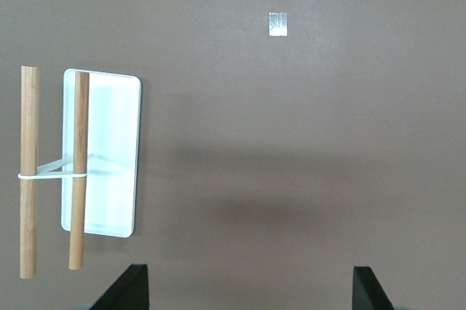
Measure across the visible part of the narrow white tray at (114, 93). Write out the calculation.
Real span ≈ 24.0 cm
Edges: (95, 233), (103, 72)
Apparent span = √((103 − 95)² + (233 − 72)²) = 161 px
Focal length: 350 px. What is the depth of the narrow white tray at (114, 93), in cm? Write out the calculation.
Depth = focal length × real span / apparent span = 350 × 24.0 / 161 = 52.2 cm
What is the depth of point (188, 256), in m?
0.53
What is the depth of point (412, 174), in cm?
51.1
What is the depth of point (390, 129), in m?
0.50
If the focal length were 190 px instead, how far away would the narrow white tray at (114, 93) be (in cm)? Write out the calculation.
Depth = focal length × real span / apparent span = 190 × 24.0 / 161 = 28.3 cm
